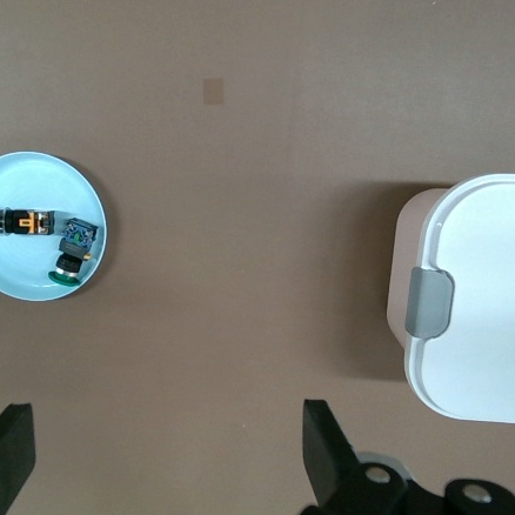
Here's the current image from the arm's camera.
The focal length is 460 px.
On which side of the white lidded box @ 502,292 does the gripper appear in the picture, right or left?
left
which side of the image does the orange switch @ 26,221 need to move toward to line up with the gripper?
right
